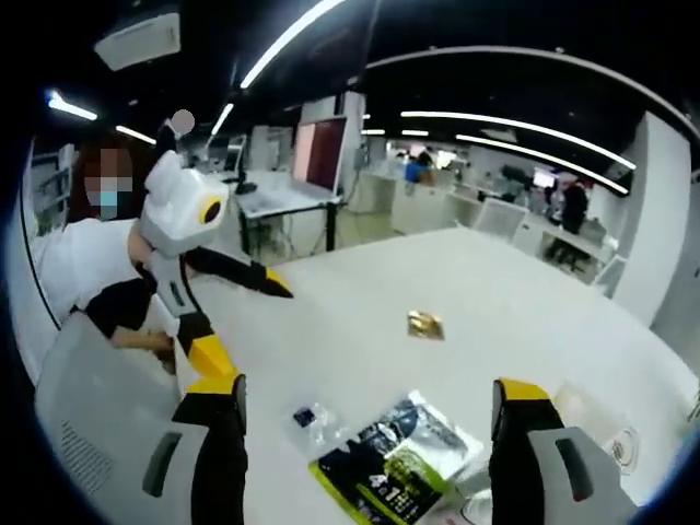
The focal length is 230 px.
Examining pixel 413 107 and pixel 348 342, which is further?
pixel 413 107

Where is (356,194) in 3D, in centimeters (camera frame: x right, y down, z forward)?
(-13.6, -128.2, 363.0)

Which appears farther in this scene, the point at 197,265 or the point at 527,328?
the point at 527,328

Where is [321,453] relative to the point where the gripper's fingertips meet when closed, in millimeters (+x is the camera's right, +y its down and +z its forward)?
(-56, 133, 56)

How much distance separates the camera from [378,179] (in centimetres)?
333.5

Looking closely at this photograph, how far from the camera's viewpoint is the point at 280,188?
73.4 cm

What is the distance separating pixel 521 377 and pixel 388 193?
3.349 meters

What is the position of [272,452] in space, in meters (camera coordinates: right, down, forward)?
(-0.096, 0.189, 0.174)

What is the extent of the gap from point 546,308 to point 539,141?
173.98 inches

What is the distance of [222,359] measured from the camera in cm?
12.2

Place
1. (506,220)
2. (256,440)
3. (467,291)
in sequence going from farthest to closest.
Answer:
(506,220) → (467,291) → (256,440)

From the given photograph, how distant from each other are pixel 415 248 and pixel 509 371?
486mm

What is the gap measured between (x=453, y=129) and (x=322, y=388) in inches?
197.78

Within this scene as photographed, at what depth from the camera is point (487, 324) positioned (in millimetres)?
405

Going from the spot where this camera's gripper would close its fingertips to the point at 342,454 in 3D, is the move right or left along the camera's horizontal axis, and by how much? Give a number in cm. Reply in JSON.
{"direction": "left", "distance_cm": 3.4}

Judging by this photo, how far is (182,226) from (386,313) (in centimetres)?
35.1

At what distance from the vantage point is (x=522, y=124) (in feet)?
9.297

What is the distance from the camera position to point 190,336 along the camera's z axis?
11.6 centimetres

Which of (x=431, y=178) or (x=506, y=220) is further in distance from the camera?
(x=431, y=178)

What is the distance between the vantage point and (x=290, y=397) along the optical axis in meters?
0.242

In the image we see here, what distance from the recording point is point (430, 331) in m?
0.377

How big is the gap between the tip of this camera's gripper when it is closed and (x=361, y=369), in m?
0.187

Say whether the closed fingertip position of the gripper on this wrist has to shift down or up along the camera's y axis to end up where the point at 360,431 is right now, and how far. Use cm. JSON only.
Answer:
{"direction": "down", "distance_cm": 12.1}

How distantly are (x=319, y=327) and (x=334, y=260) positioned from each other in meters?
0.247

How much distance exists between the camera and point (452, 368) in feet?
1.005

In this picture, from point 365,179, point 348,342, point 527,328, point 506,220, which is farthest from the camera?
point 365,179

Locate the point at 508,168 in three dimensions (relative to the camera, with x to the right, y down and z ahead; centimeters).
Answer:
(274.2, -198.0, 347.5)
